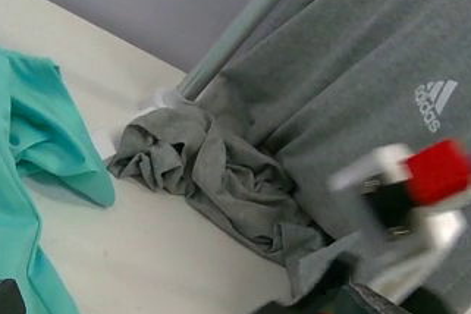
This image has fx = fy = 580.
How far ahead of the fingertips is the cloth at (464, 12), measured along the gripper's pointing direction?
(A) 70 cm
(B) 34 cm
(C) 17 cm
(B)
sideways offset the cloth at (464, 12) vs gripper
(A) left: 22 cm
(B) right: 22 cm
(B)
